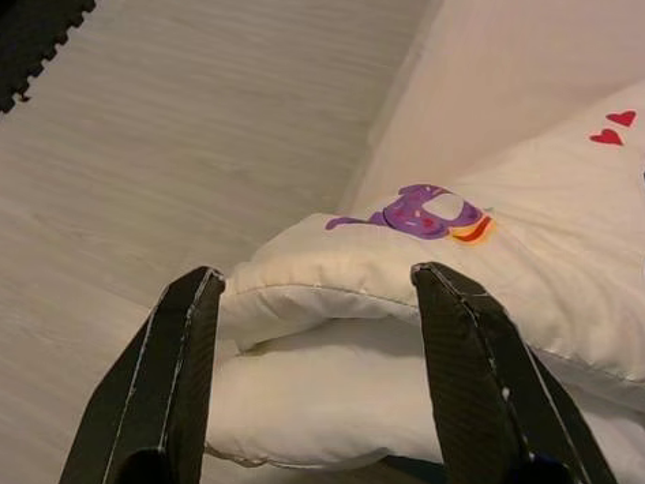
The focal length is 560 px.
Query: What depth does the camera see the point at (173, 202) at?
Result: Roughly 39.9 inches from the viewpoint.
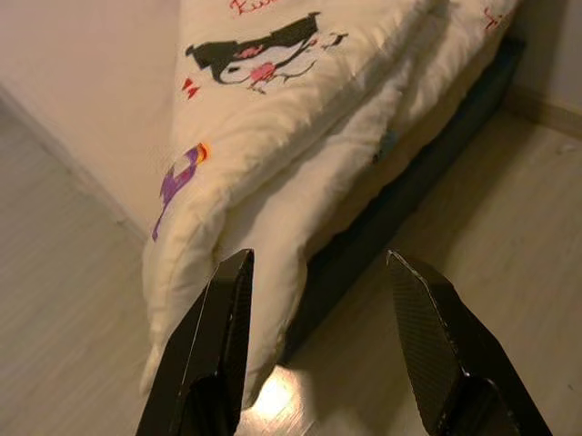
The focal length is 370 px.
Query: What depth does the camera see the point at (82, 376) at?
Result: Roughly 35.6 inches from the viewpoint.
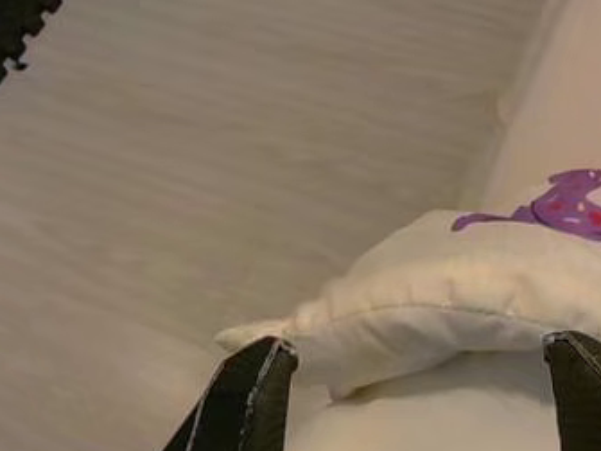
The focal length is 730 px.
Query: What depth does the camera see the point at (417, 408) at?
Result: Roughly 13.7 inches from the viewpoint.
